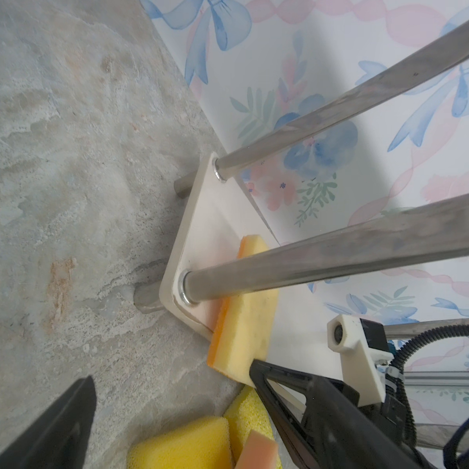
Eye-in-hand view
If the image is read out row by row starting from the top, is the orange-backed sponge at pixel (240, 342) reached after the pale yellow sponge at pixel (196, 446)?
No.
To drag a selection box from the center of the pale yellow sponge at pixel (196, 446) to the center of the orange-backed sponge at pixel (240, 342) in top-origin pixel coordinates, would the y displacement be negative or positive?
Negative.
